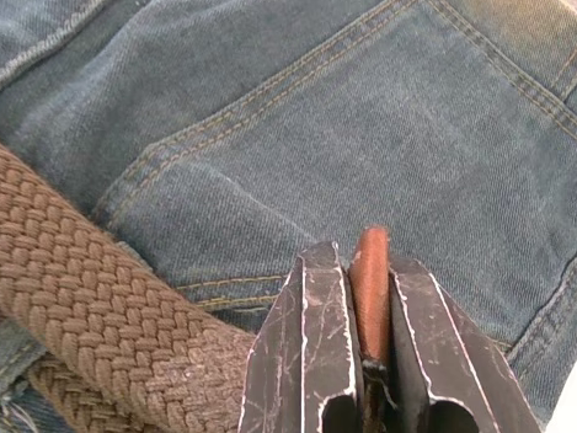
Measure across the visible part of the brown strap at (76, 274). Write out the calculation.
Real size ≈ 2.9 cm
Edge pixels: (32, 332), (106, 236)
Apparent size = sqrt((106 - 32)^2 + (332 - 236)^2) = 121 px
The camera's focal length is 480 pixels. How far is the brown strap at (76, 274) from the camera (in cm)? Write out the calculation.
Depth = focal length * real size / apparent size = 480 * 2.9 / 121 = 11.5 cm
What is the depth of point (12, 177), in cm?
12.4
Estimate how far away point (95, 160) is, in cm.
15.2
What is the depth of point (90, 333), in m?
0.111
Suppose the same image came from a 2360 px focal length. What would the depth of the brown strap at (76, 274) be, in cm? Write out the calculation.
Depth = focal length * real size / apparent size = 2360 * 2.9 / 121 = 56.6 cm
